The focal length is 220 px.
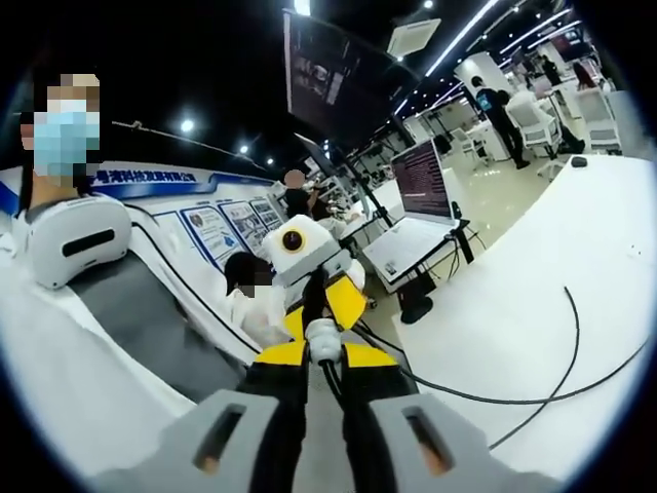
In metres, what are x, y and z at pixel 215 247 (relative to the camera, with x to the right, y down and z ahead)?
(-1.200, -0.008, 2.085)

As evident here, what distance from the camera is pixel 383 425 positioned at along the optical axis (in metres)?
0.046

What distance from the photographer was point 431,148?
486 mm

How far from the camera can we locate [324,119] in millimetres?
742

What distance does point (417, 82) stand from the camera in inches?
12.75

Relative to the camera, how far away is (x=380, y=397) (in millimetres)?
62

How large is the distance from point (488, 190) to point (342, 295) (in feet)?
11.811

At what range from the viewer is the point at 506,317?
0.330 meters

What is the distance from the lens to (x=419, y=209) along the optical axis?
713mm

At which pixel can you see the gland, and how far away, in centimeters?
[321,337], 11.9 centimeters

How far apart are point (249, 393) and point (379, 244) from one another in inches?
30.75

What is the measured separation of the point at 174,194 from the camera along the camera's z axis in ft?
6.205

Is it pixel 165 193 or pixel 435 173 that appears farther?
pixel 165 193

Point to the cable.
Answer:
(493, 401)

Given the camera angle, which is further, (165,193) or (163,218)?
(165,193)

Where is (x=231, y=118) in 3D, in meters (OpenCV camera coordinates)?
(-1.474, -1.973, 2.645)

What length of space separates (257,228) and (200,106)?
6.824 feet

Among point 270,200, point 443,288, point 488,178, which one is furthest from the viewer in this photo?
point 270,200

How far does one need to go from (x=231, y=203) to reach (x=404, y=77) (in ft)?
10.164
